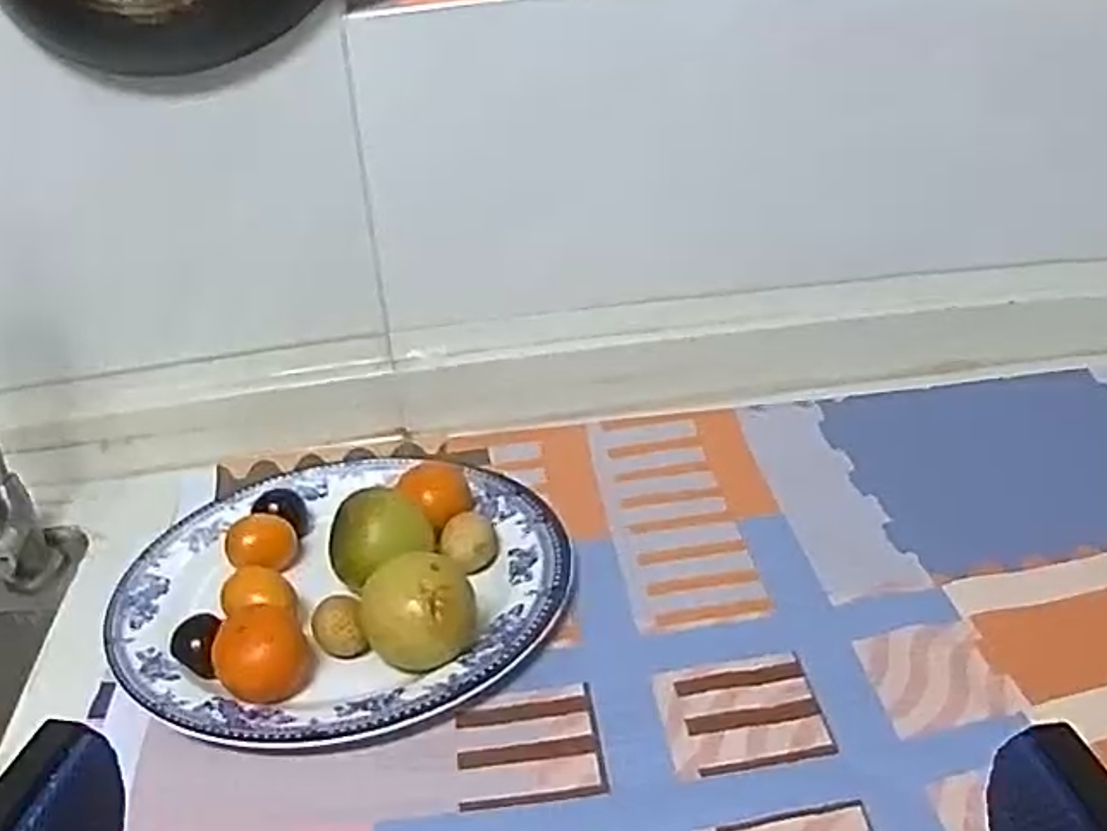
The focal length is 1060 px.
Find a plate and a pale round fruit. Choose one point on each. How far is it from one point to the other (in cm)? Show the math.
Plate: at (353, 702), depth ≈ 41.1 cm
Pale round fruit: at (418, 609), depth ≈ 41.1 cm
Offset in the image plane ≈ 4.8 cm
Depth offset = 41.1 - 41.1 = 0.0 cm
Total distance = sqrt(offset in the image plane^2 + depth offset^2) = sqrt(4.8^2 + 0.0^2) = 4.8 cm
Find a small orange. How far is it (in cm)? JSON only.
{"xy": [256, 647], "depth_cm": 41.1}
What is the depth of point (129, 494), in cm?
59.6
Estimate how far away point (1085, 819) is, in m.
0.086
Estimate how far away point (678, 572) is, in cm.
48.7
